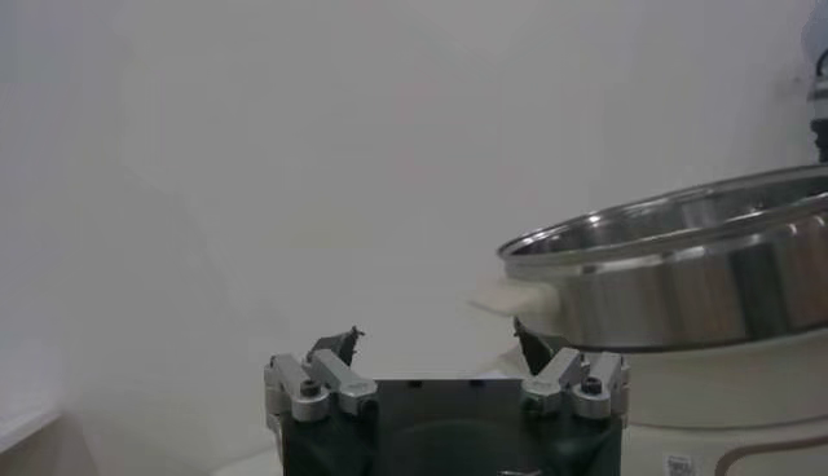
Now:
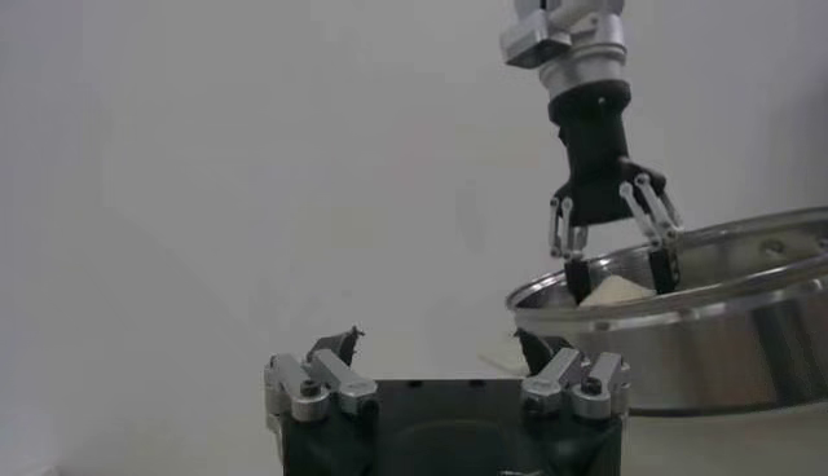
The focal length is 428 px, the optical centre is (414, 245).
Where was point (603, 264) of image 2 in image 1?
[593, 221]
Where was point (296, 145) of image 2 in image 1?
[292, 97]
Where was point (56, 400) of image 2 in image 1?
[57, 344]
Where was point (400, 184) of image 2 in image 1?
[396, 140]
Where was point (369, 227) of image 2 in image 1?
[364, 182]
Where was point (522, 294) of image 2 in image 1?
[513, 246]
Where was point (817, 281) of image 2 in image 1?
[792, 225]
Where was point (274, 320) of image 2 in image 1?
[270, 271]
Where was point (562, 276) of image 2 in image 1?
[553, 231]
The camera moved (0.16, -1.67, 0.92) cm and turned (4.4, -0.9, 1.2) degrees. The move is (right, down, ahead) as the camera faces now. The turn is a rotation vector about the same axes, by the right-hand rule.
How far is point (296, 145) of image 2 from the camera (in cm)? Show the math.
In image 1: (292, 97)
Lens distortion: small
Without the rotation = (292, 97) rotated by (-4.4, 0.9, -1.2) degrees = (299, 136)
Shift in y = 136 − 145 = -9 px, too small to triangulate
Estimated depth ≈ 62.1 cm
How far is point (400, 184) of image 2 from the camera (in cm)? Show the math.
In image 1: (396, 140)
Lens distortion: small
Without the rotation = (396, 140) rotated by (-4.4, 0.9, -1.2) degrees = (401, 175)
Shift in y = 175 − 184 = -9 px, too small to triangulate
Estimated depth ≈ 65.4 cm
